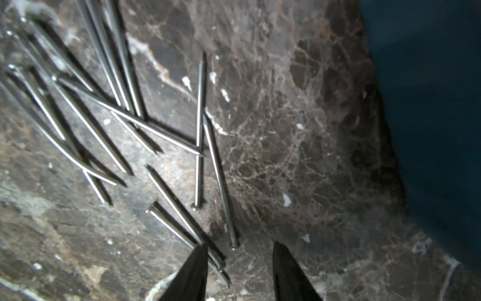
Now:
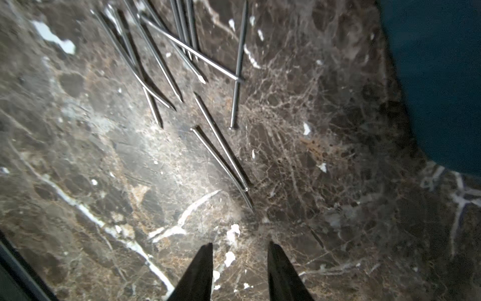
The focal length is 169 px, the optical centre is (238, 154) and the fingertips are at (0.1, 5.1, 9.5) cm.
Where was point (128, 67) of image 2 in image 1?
[51, 139]
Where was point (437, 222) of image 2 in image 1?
[427, 283]
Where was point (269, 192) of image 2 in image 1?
[246, 265]
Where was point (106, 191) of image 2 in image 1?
[54, 274]
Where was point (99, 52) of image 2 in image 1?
[12, 120]
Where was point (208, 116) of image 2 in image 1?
[167, 192]
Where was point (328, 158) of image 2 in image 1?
[312, 229]
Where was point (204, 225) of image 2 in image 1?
out of view
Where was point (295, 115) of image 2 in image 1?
[272, 186]
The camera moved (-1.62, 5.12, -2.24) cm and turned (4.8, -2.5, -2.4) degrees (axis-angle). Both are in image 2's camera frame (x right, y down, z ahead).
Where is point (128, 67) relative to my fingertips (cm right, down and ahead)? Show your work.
Match in image 1: (51, 139)
Lens distortion: small
Without the rotation = (51, 139) rotated by (-4.8, 2.5, 2.4) degrees = (68, 146)
Shift in y = 146 - 67 = 79 px
Pixels from centre = 146 - 154 = -8 px
Depth = (focal length * move down - pixels from centre * move ahead) / shift = (169 * 5.12 - (-8) * (-2.24)) / 79 = (865.28 - 17.92) / 79 = 847.36 / 79 = 10.7 cm
Right of the camera ≈ -7.0 cm
Down from the camera ≈ -5.1 cm
Offset = (right, down, depth) - fingertips = (-7.0, -5.1, 10.7) - (0.1, 5.1, 9.5) = (-7.1, -10.2, 1.2) cm
Between the fingers? no
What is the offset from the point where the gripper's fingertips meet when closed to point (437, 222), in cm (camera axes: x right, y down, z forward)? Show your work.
Match in image 1: (427, 283)
Lens distortion: small
Without the rotation = (427, 283) rotated by (-4.8, 2.5, 2.4) degrees = (454, 324)
Shift in y = 324 - 222 = 102 px
Pixels from centre = 324 - 154 = 170 px
Depth = (focal length * move down - pixels from centre * move ahead) / shift = (169 * 5.12 - 170 * (-2.24)) / 102 = (865.28 - (-380.8)) / 102 = 1246.08 / 102 = 12.2 cm
Right of the camera ≈ 14.5 cm
Down from the camera ≈ 4.7 cm
Offset = (right, down, depth) - fingertips = (14.5, 4.7, 12.2) - (0.1, 5.1, 9.5) = (14.4, -0.4, 2.7) cm
Between the fingers? no
